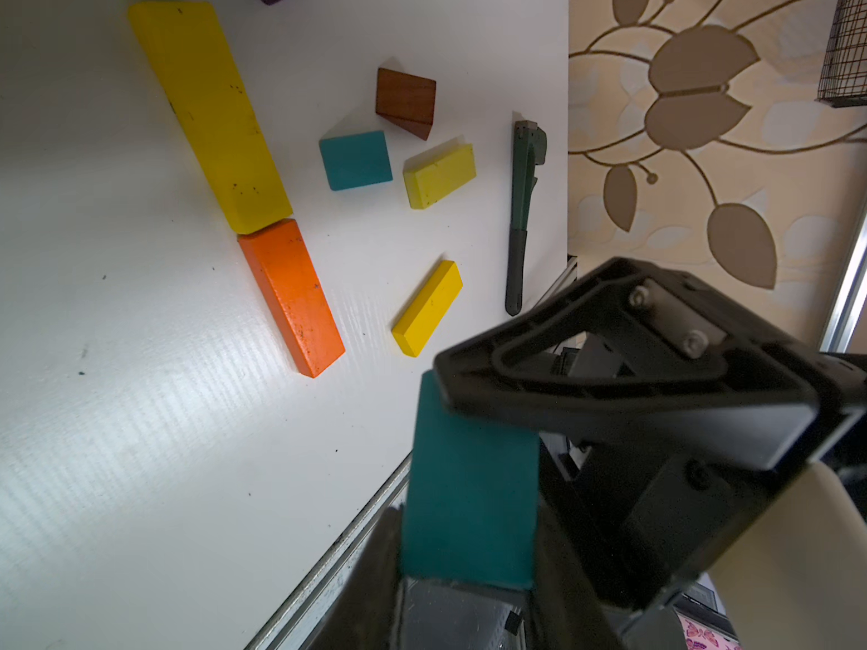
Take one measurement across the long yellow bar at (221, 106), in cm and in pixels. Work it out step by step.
Actual size ≈ 3.1 cm
Edge pixels: (181, 124), (246, 95)
Apparent size = sqrt((246 - 181)^2 + (124 - 95)^2) = 71 px
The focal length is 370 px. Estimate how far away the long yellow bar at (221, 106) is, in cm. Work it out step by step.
Distance = focal length * actual size / apparent size = 370 * 3.1 / 71 = 16.2 cm
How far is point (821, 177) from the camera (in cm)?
52.3
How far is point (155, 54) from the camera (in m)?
0.15
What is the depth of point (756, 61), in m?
0.51
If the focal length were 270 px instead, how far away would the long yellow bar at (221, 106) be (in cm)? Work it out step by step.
Distance = focal length * actual size / apparent size = 270 * 3.1 / 71 = 11.8 cm
